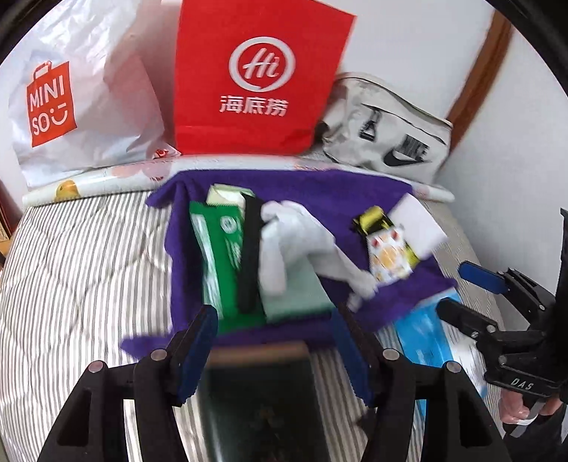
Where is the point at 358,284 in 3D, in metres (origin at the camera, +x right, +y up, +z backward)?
(0.081, -0.056, -0.236)

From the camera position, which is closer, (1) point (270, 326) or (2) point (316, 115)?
(1) point (270, 326)

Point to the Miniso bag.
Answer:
[84, 100]

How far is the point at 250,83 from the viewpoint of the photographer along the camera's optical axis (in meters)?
0.264

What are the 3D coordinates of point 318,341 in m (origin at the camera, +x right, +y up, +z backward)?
(0.030, -0.093, -0.177)

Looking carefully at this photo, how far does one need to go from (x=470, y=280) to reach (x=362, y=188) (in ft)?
0.688

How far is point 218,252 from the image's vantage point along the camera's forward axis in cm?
19.9

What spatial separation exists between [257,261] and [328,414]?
6.35 inches

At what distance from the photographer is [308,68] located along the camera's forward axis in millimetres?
262

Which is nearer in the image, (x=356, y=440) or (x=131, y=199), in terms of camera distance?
(x=356, y=440)

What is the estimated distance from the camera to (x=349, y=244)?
290 millimetres

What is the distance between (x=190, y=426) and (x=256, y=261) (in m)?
0.162

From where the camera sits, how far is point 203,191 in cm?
25.3

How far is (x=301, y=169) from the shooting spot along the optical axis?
305mm

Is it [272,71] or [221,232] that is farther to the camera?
[272,71]

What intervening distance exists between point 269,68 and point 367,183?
22.1cm

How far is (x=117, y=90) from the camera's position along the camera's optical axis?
0.172 metres

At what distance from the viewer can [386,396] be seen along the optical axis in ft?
0.171
